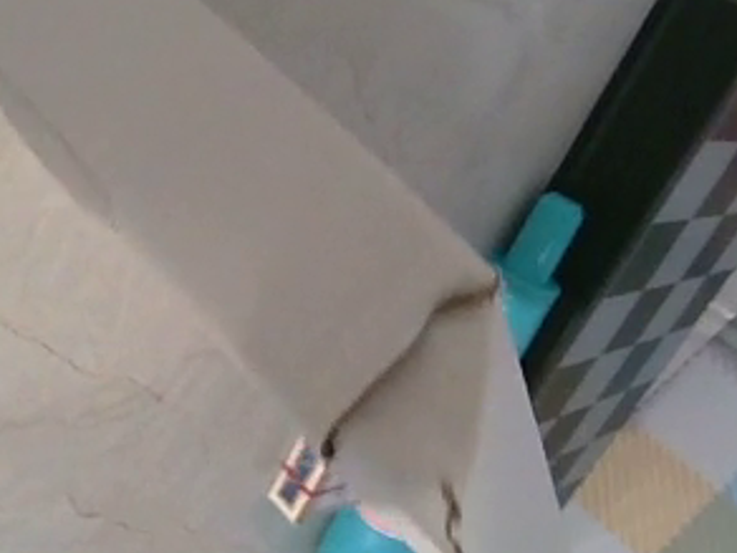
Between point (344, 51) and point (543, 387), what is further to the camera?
point (543, 387)

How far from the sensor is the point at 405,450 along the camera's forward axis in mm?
131

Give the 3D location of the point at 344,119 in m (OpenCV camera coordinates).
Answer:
(-0.008, -0.048, 0.308)

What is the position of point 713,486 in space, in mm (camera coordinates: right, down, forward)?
(277, 171, 867)

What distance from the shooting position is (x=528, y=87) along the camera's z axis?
37.9 cm

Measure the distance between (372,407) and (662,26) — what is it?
0.327 meters

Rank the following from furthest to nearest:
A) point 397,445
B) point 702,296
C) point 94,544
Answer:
1. point 702,296
2. point 94,544
3. point 397,445

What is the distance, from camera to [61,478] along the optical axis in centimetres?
31.7

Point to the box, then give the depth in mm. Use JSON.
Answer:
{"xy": [170, 145], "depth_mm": 141}

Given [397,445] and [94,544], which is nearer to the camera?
[397,445]

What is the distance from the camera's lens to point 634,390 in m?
0.598

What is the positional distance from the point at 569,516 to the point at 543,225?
49.8 centimetres

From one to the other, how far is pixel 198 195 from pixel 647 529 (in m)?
0.785

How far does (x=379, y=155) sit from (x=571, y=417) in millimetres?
253

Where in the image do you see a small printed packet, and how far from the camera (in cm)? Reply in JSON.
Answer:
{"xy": [299, 481], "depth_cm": 42.6}

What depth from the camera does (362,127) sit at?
318 mm

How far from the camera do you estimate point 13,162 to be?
0.734ft

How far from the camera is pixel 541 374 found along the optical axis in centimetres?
46.5

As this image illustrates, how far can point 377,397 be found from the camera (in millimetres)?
129
